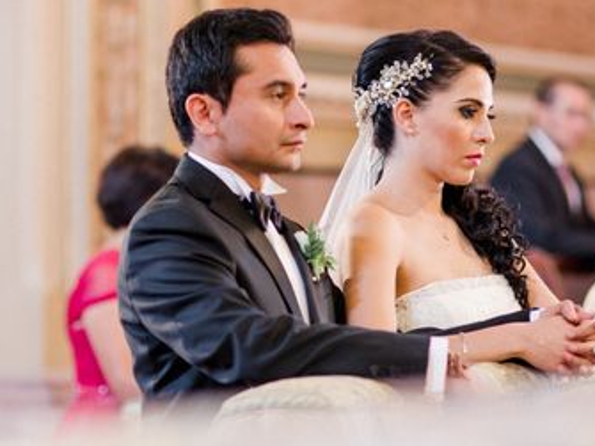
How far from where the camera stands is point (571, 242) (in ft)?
23.4

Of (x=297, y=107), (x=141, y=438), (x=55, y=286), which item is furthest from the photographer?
(x=55, y=286)

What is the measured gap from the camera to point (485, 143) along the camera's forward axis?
301 centimetres

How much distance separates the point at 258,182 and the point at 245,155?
0.20 ft

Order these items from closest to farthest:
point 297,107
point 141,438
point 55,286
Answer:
point 141,438
point 297,107
point 55,286

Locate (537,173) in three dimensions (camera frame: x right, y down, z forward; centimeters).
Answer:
(105, -22, 748)

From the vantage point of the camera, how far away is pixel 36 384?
688cm

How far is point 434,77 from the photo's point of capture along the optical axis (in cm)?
292

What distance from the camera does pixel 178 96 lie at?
2.75 metres

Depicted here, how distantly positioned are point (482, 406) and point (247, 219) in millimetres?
2080

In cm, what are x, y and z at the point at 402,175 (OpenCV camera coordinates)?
(18, -8, 300)

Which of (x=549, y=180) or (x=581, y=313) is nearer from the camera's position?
(x=581, y=313)

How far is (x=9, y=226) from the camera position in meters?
7.07

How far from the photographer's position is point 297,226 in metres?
2.87

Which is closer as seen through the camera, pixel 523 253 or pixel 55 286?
pixel 523 253

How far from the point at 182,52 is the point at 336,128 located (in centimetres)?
491

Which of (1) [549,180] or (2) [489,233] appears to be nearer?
(2) [489,233]

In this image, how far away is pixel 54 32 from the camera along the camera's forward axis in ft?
23.0

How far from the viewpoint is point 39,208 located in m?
7.00

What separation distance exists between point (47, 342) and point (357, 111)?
166 inches

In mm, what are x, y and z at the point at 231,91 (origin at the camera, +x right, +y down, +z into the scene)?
(-104, -207, 2682)

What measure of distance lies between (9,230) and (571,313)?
464 centimetres

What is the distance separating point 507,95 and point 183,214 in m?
6.49
